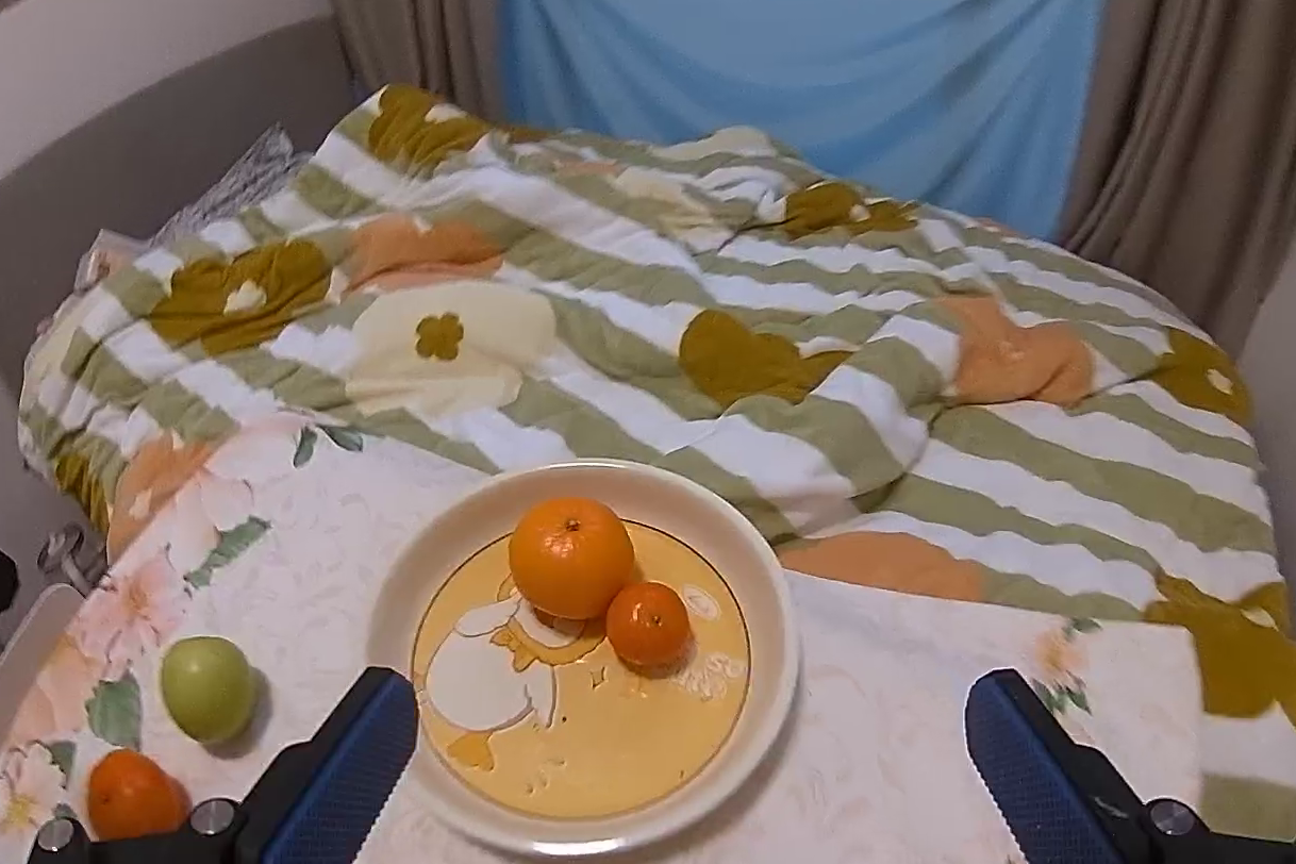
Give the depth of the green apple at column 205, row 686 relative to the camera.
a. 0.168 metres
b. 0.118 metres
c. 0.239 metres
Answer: c
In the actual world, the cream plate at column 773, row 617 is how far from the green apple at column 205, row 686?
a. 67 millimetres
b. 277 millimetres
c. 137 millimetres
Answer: b
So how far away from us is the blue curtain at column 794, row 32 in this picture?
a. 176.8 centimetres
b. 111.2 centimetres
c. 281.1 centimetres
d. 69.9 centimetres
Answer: b
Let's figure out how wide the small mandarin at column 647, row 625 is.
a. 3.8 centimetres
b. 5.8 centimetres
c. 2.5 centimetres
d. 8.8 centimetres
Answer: a
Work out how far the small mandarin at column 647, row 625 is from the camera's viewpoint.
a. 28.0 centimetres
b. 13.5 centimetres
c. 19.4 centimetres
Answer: a
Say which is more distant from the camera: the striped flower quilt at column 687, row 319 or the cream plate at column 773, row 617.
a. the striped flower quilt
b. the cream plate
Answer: a
